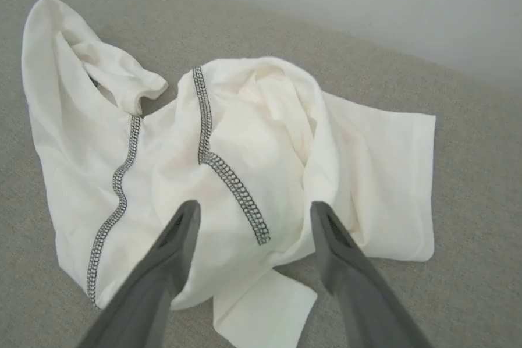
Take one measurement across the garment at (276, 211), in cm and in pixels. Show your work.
True size ≈ 34.9 cm
Opposite edges: (34, 144), (432, 254)
Apparent size = √((432 - 34)² + (254 - 144)²) = 413 px
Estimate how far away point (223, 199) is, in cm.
17.1
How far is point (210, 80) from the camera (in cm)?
22.4
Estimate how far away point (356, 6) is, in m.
0.416
